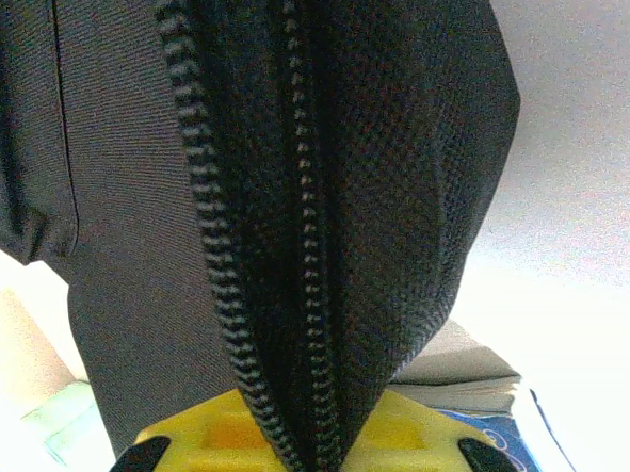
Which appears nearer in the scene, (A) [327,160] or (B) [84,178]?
(A) [327,160]

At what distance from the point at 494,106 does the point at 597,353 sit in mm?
76

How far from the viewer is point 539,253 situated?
0.369 ft

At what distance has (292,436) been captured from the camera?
63 millimetres

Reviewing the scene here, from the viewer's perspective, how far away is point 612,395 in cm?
11.8

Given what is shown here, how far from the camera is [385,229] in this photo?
0.067 metres

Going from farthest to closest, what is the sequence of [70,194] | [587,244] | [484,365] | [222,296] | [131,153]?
1. [70,194]
2. [131,153]
3. [484,365]
4. [587,244]
5. [222,296]

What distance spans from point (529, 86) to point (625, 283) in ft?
0.177

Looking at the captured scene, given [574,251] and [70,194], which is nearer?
[574,251]

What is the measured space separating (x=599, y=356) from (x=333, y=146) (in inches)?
4.05

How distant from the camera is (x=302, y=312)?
0.063 metres

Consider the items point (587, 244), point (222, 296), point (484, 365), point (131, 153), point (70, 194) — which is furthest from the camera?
point (70, 194)

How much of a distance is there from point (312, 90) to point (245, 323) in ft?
0.114

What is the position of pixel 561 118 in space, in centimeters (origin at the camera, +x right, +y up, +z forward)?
(5.6, 2.7, 9.6)

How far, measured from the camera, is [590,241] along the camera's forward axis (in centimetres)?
10.3

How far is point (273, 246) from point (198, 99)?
22 millimetres

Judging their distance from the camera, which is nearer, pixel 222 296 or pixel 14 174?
pixel 222 296

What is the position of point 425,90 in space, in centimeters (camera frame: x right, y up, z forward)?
(1.7, 2.2, 6.5)

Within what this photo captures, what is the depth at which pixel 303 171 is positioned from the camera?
62 mm

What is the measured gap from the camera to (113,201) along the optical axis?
8.13 inches

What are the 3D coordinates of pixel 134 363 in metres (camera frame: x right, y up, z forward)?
(-0.102, -0.072, 0.234)

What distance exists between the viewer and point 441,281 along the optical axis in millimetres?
75

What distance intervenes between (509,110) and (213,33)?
2.84 inches
